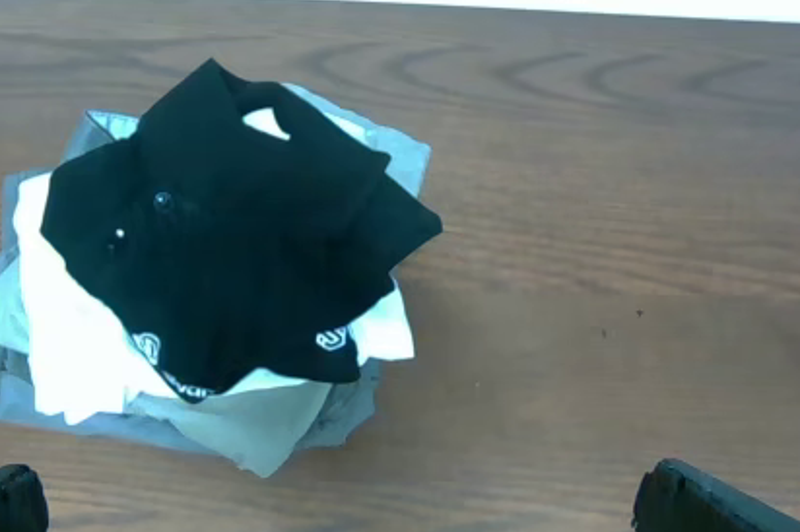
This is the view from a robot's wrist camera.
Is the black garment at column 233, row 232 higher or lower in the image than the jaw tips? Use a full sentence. In the image, the black garment at column 233, row 232 appears higher than the jaw tips.
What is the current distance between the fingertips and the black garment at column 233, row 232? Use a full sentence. The black garment lies roughly 288mm from the fingertips.
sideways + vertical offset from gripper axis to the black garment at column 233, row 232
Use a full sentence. Shift 65mm left and 69mm down.
